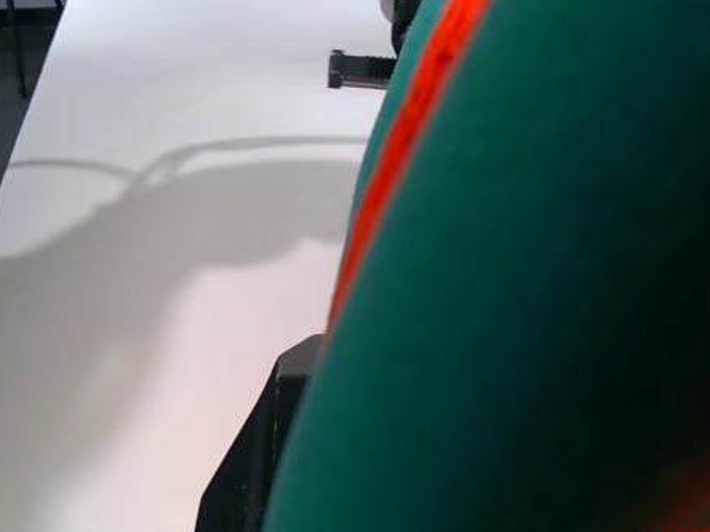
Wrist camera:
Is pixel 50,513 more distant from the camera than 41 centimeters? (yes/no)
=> no
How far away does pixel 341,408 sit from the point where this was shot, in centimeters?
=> 6.1 centimeters
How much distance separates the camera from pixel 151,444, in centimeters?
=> 20.7 centimeters
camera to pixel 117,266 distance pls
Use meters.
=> 0.272 meters
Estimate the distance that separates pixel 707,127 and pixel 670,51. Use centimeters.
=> 0.6 centimeters
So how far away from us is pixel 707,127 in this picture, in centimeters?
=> 4.9 centimeters
